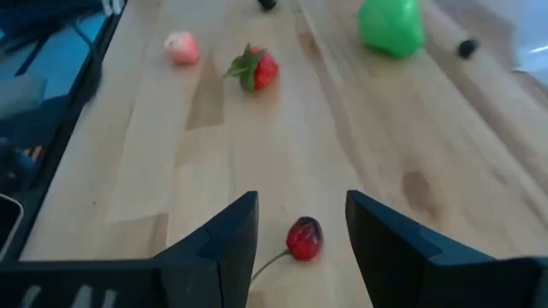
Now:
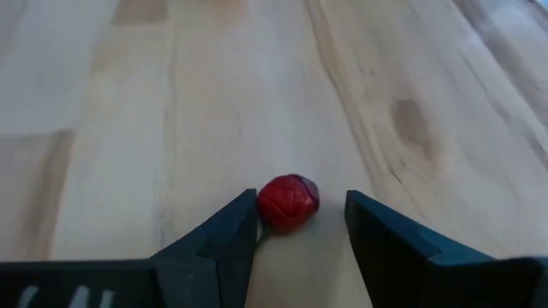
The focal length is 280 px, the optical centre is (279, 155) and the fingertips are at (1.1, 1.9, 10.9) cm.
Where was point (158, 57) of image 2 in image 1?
[221, 152]
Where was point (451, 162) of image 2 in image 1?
[454, 222]
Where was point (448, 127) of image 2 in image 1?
[451, 193]
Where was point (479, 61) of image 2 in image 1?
[478, 134]
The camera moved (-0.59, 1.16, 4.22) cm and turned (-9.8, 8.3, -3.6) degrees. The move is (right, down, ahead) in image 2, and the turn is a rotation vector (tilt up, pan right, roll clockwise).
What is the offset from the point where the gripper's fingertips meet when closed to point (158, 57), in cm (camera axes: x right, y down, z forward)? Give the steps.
In image 1: (221, 152)
Lens distortion: small
Corrected for the turn = (221, 152) rotated by (9.8, -8.3, 3.6) degrees = (177, 97)
Parallax in y = 97 - 57 = 40 px
Pixels from centre = 97 - 155 = -58 px
Depth = (focal length * move down - pixels from centre * move ahead) / parallax = (280 * 1.16 - (-58) * 4.22) / 40 = (324.8 - (-244.76)) / 40 = 569.56 / 40 = 14.2 cm
Right of the camera = (x - centre x) * depth / focal length = (158 - 279) * 14.2 / 280 = -6.1 cm
Down from the camera = (y - centre y) * depth / focal length = (57 - 155) * 14.2 / 280 = -5.0 cm
Offset = (right, down, depth) - fingertips = (-6.1, -5.0, 14.2) - (1.1, 1.9, 10.9) = (-7.2, -6.9, 3.3) cm
Between the fingers? no
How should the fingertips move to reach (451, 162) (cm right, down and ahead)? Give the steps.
In image 1: (454, 222)
Lens distortion: small
Corrected for the turn = (454, 222) rotated by (9.8, -8.3, 3.6) degrees = (396, 178)
Parallax in x = 396 - 451 = -55 px
Pixels from centre = 396 - 279 = 117 px
Depth = (focal length * move right - pixels from centre * move ahead) / parallax = (280 * (-0.59) - 117 * 4.22) / (-55) = (-165.2 - 493.74) / (-55) = -658.94 / (-55) = 12.0 cm
Right of the camera = (x - centre x) * depth / focal length = (451 - 279) * 12.0 / 280 = 7.4 cm
Down from the camera = (y - centre y) * depth / focal length = (162 - 155) * 12.0 / 280 = 0.3 cm
Offset = (right, down, depth) - fingertips = (7.4, 0.3, 12.0) - (1.1, 1.9, 10.9) = (6.3, -1.6, 1.1) cm
Between the fingers? no
